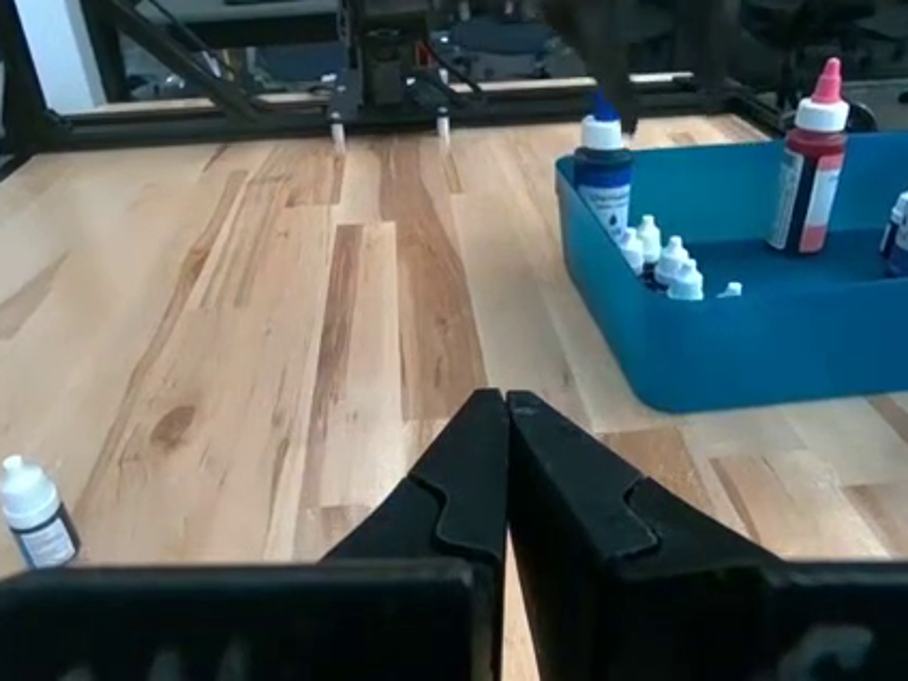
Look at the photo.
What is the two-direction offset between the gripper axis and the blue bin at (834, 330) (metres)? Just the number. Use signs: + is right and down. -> (+0.161, +0.064)
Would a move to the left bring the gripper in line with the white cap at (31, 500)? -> Yes
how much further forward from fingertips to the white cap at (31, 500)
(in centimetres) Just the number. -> 11.2
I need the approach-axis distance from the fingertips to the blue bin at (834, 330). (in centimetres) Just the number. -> 18.4
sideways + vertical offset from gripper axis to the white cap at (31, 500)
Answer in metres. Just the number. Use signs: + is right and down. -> (-0.159, +0.100)
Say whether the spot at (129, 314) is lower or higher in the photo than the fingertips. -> Higher
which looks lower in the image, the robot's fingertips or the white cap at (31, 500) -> The white cap at (31, 500)
